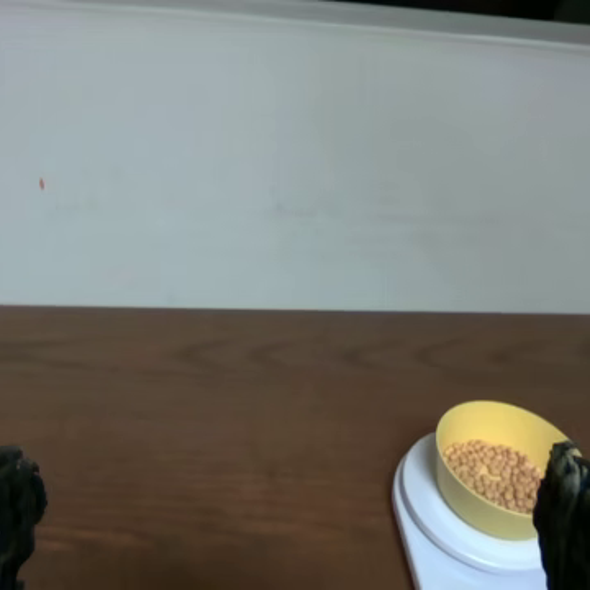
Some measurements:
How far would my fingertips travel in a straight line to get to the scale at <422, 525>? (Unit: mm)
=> Approx. 367 mm.
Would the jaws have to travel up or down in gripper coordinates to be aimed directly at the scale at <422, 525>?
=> Down.
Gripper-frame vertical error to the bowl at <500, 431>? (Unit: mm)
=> Down: 243 mm.
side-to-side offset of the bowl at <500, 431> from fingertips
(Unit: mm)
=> Right: 181 mm.
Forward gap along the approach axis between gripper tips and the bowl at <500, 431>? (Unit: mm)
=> Approx. 299 mm.
